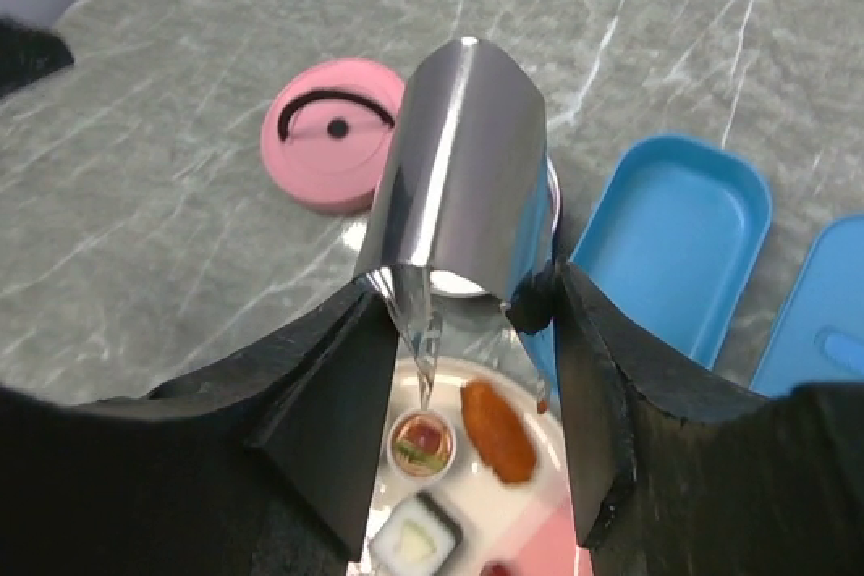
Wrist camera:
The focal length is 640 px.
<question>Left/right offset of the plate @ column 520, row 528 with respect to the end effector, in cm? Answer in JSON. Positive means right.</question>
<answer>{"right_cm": 1.9}</answer>
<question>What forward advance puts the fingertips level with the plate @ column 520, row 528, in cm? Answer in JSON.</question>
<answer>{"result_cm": 0.9}</answer>
